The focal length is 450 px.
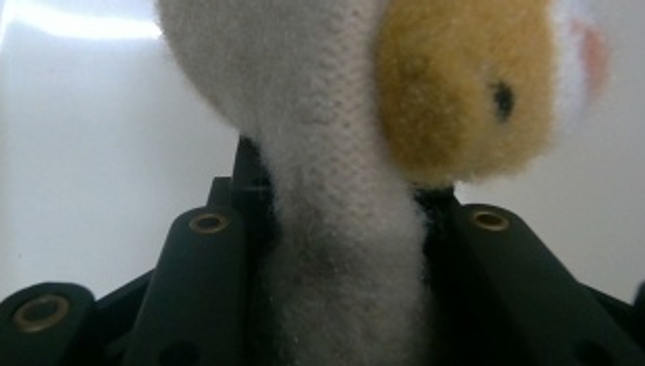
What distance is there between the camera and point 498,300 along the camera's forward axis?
0.063 meters

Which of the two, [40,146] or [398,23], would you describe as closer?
[398,23]

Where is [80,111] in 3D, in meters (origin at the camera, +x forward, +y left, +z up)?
(0.163, 0.092, 0.027)

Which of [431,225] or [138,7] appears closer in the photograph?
[431,225]

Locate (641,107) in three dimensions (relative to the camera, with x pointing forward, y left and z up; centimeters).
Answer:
(23.6, -16.0, 3.9)

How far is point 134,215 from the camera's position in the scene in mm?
169

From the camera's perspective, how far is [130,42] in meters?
0.168

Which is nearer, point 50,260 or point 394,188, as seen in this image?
point 394,188

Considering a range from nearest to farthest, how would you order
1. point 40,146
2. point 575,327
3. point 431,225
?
point 575,327
point 431,225
point 40,146

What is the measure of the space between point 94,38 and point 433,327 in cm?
15.9

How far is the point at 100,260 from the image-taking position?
0.545 ft

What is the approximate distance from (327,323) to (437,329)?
0.019 metres

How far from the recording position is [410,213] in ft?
0.259

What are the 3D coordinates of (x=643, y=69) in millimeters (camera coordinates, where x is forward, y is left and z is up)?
(238, -164, 58)

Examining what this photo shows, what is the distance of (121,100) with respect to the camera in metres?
0.167

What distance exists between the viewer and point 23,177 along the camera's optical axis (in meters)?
0.157

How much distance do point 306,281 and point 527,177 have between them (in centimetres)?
16.8

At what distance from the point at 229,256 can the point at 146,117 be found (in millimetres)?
119

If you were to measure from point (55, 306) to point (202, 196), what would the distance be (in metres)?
0.116

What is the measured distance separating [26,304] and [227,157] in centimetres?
12.1

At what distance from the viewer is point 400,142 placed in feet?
0.239

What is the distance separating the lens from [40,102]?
0.158 metres

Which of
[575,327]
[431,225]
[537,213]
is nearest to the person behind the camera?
[575,327]
